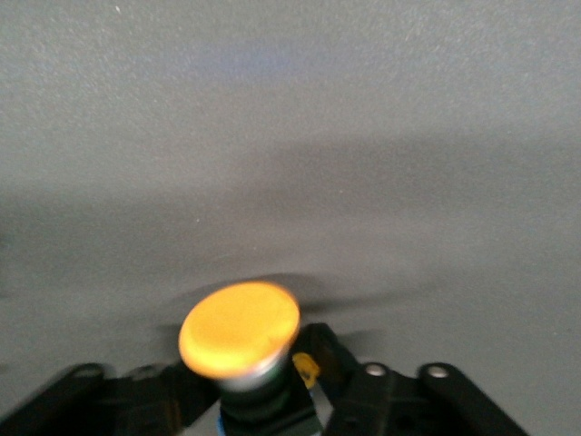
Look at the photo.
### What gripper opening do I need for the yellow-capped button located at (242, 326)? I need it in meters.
0.042

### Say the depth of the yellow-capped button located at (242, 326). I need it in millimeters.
119

